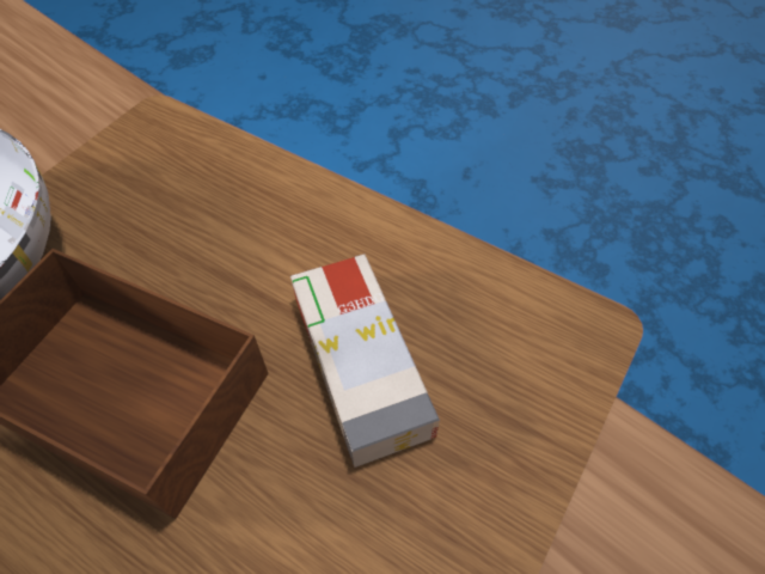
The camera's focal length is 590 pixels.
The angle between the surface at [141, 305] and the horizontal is 90°.
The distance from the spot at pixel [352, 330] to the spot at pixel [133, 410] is 116 mm.
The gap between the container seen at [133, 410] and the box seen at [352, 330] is 26 mm.
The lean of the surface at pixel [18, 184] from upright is 42°.
